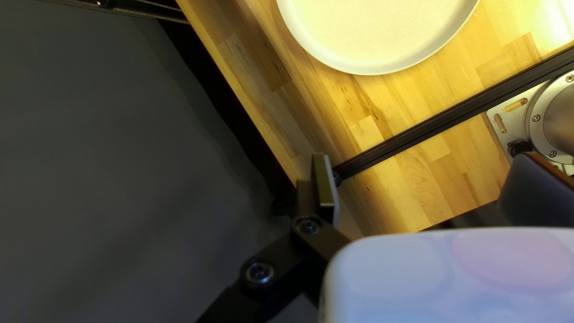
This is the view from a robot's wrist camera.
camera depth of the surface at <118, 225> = 33.1 cm
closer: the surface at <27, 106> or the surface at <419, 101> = the surface at <27, 106>
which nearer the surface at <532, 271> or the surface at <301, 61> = the surface at <532, 271>
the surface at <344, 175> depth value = 48.3 cm
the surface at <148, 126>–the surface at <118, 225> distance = 16.4 cm
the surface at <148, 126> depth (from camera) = 44.3 cm
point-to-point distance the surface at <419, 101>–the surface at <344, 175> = 14.6 cm
